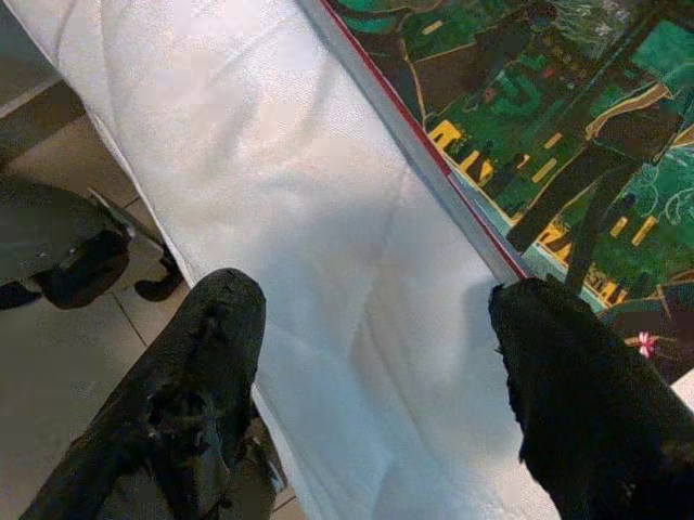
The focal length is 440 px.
Tell me the distance from the viewpoint to pixel <460, 73>. 5.0in
the depth at pixel <514, 22>? 5.0in
Pixel <514, 22> from pixel <472, 480>, distance? 5.4in
Along the optical axis, what's the offset from pixel <560, 491> to pixel <363, 213>? 2.4in
How far is it from pixel <560, 491> over to pixel <363, 213>? 3.3in
what is distance of pixel <580, 248> to the camera 4.6in
